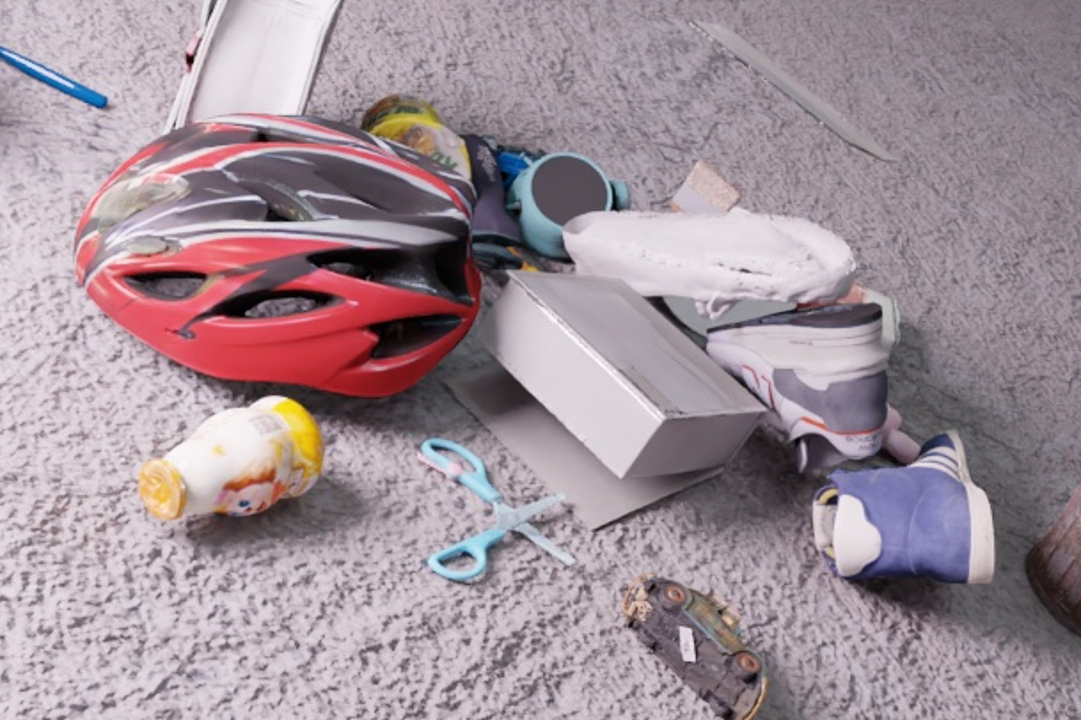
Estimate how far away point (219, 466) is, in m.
0.92
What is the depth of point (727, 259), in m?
1.24
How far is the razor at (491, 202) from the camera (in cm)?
132.6
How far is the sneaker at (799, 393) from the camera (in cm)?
126.4
